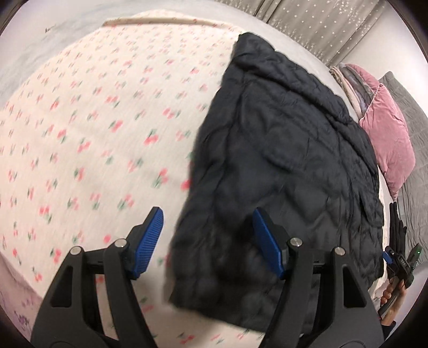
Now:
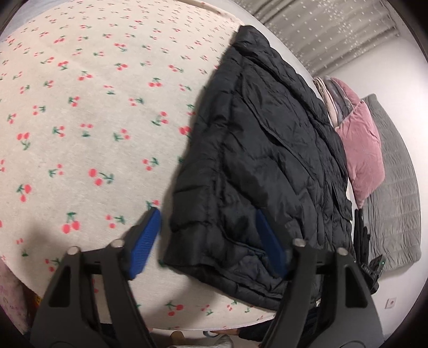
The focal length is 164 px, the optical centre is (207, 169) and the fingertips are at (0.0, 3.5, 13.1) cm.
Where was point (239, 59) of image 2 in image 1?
[240, 77]
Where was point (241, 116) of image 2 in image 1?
[238, 154]
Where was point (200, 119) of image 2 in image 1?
[196, 170]
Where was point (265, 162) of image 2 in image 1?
[267, 201]
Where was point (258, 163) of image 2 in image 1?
[258, 205]
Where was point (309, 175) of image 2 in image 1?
[327, 196]
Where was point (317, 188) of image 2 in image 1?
[340, 204]
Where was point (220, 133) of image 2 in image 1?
[214, 181]
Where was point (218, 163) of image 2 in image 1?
[213, 215]
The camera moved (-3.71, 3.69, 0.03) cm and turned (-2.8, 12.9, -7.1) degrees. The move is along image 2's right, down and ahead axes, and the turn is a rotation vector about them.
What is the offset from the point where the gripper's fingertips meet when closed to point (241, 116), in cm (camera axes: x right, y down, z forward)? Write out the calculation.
Same point in image 1: (238, 154)
Lens distortion: small
With the camera's turn undone = (238, 154) rotated by (2.8, -12.9, 7.1) degrees = (203, 148)
Disparity in x = 203 - 241 = -38 px
Pixels from centre = 203 - 207 = -4 px
Depth = (focal length * move right - pixels from centre * move ahead) / disparity = (164 * (-3.71) - (-4) * 0.03) / (-38) = (-608.44 - (-0.12)) / (-38) = -608.32 / (-38) = 16.0 cm
Right of the camera ~ 3.5 cm
Down from the camera ~ -5.4 cm
Offset = (right, down, depth) - fingertips = (3.5, -5.4, 16.0) - (0.0, 3.5, 13.1) = (3.5, -8.9, 2.9) cm
If I closed now, would that point be between the fingertips? no
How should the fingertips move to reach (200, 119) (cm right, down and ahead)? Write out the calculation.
Same point in image 1: (196, 170)
Lens distortion: small
With the camera's turn undone = (196, 170) rotated by (2.8, -12.9, 7.1) degrees = (158, 158)
Disparity in x = 158 - 200 = -42 px
Pixels from centre = 158 - 207 = -49 px
Depth = (focal length * move right - pixels from centre * move ahead) / disparity = (164 * (-3.71) - (-49) * 0.03) / (-42) = (-608.44 - (-1.47)) / (-42) = -606.97 / (-42) = 14.5 cm
Right of the camera = (x - centre x) * depth / focal length = (200 - 207) * 14.5 / 164 = -0.6 cm
Down from the camera = (y - centre y) * depth / focal length = (119 - 169) * 14.5 / 164 = -4.4 cm
Offset = (right, down, depth) - fingertips = (-0.6, -4.4, 14.5) - (0.0, 3.5, 13.1) = (-0.6, -7.9, 1.4) cm
If I closed now, would that point be between the fingertips? no
